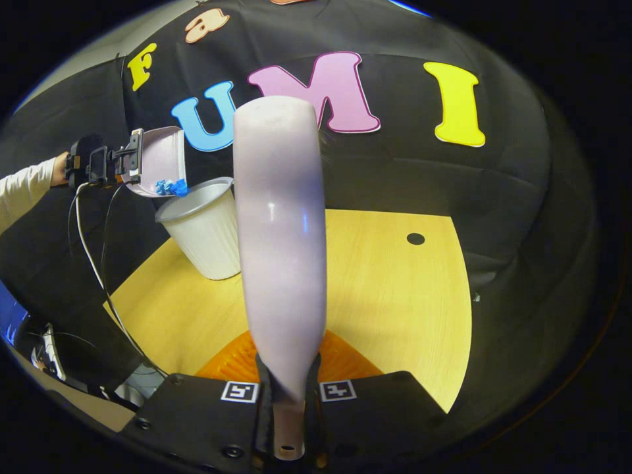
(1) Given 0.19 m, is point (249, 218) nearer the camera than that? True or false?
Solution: True.
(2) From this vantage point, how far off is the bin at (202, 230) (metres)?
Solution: 0.408
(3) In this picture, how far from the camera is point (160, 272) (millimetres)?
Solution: 536
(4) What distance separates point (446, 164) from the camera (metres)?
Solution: 0.516
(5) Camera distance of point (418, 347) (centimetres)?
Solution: 28.6
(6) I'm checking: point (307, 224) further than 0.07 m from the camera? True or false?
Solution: True.
